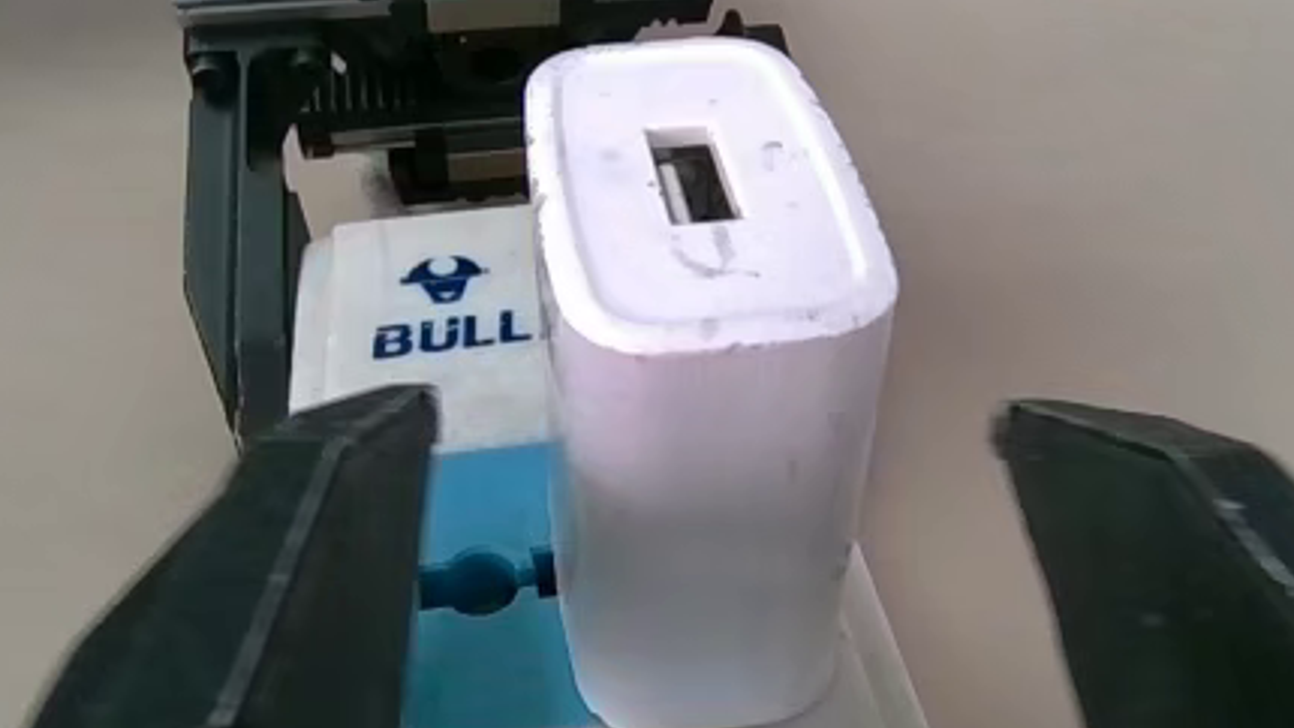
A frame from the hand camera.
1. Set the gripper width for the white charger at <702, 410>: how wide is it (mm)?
Around 27 mm across.
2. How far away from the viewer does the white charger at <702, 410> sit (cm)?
The camera is 9.4 cm from the white charger at <702, 410>.
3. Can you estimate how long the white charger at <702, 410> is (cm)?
About 6.8 cm, I think.
